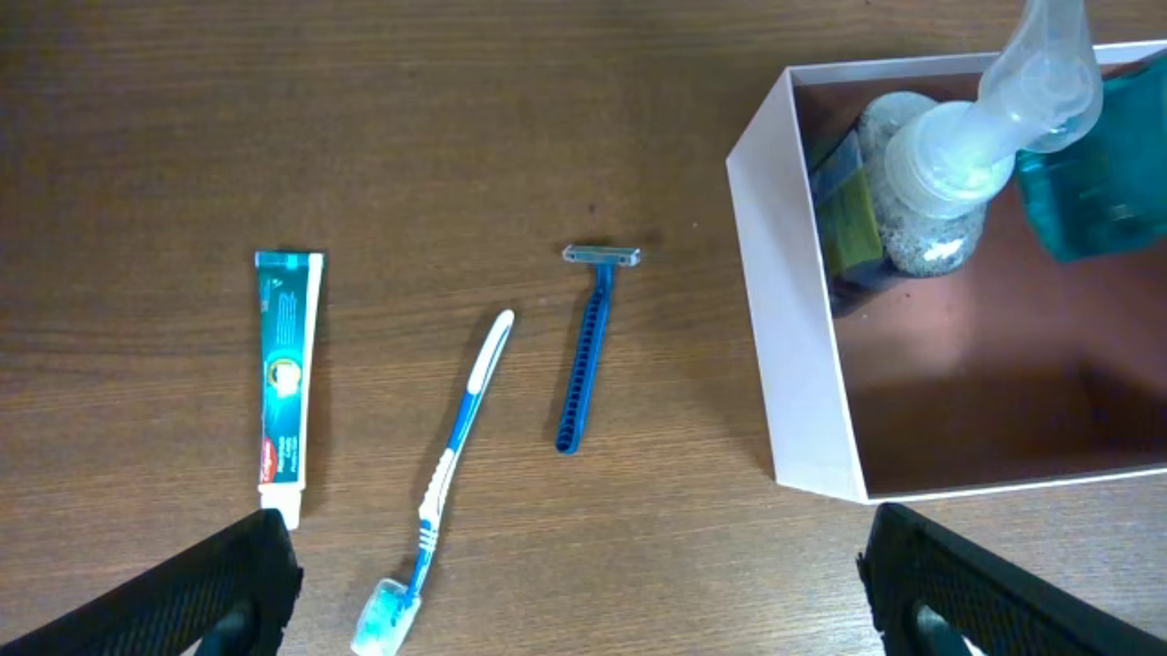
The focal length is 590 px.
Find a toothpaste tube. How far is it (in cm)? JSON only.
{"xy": [289, 272], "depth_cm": 31.7}
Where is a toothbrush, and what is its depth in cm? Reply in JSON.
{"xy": [394, 602], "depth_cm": 29.0}
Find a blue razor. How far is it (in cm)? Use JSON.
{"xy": [606, 257], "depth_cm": 32.9}
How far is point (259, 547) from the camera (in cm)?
8.5
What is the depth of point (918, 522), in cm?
8.4
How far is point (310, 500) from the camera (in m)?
0.307
